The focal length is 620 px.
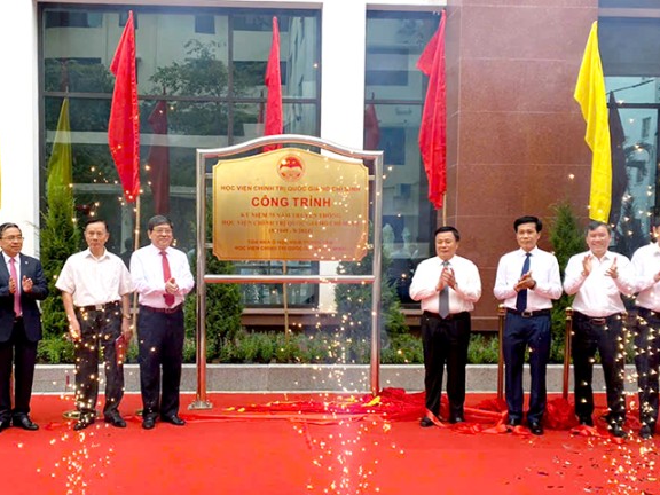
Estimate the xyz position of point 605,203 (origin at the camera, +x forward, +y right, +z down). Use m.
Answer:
(5.79, 2.52, -0.40)

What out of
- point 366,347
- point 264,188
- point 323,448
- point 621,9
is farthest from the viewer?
point 621,9

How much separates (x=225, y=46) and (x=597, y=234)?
5349 millimetres

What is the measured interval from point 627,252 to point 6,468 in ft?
25.1

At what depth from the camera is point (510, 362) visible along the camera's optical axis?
15.3 feet

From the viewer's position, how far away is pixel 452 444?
4.34m

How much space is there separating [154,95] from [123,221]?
168 centimetres

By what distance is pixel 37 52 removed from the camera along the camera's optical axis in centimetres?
752

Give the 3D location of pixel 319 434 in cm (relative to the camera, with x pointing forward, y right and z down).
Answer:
(447, -8, 136)

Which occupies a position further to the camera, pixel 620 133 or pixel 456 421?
pixel 620 133

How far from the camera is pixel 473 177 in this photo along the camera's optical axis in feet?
23.8

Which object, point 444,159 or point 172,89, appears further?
point 172,89

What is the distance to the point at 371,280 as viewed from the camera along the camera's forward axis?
5399 millimetres

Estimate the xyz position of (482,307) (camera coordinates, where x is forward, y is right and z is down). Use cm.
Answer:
(729, 178, 70)

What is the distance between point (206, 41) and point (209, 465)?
584 centimetres

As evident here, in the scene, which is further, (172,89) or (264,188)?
(172,89)

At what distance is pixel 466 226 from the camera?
725 cm

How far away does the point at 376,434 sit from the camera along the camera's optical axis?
14.9 feet

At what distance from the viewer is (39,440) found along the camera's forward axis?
4.21m

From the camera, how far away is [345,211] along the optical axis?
528 centimetres

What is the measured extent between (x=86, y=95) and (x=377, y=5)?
3.87 meters

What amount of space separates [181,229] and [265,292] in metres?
1.36

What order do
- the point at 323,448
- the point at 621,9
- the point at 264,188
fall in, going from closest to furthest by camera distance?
the point at 323,448 → the point at 264,188 → the point at 621,9
